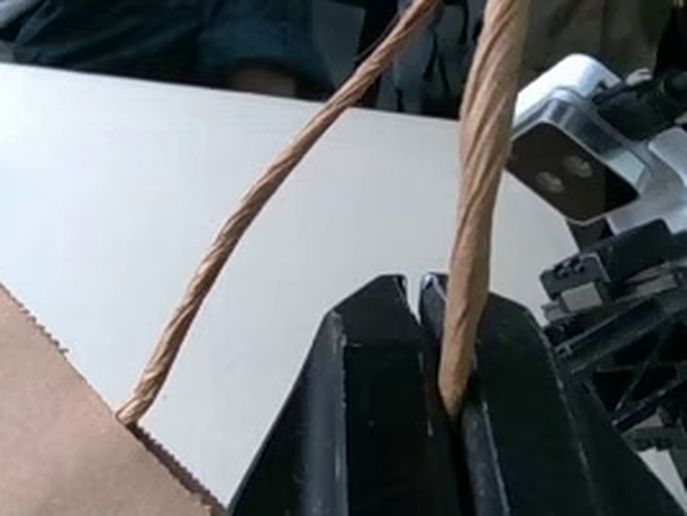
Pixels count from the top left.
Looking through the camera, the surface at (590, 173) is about 0.298 m away.
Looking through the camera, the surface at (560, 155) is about 0.297 m away.
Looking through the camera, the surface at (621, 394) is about 0.272 m away.
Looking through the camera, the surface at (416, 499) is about 0.065 m away.
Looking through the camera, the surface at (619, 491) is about 0.067 m away.
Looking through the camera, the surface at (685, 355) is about 0.271 m away.
